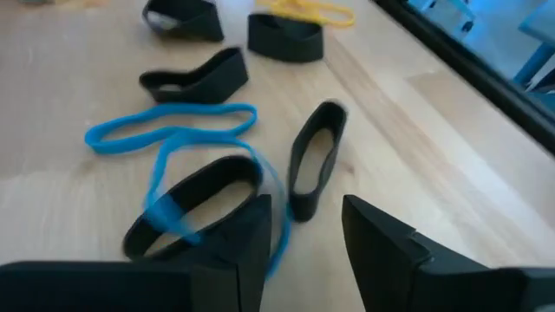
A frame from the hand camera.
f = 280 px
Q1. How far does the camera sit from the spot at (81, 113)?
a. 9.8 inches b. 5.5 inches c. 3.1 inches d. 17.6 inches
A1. b. 5.5 inches

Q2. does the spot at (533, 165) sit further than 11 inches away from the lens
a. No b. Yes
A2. a. No

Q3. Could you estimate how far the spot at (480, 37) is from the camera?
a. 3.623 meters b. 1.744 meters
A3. b. 1.744 meters

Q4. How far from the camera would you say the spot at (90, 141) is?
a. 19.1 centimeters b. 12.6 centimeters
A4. b. 12.6 centimeters

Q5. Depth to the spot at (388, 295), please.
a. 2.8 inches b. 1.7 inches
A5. a. 2.8 inches

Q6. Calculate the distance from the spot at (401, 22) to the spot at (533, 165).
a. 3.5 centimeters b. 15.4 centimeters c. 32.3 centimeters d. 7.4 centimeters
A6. b. 15.4 centimeters

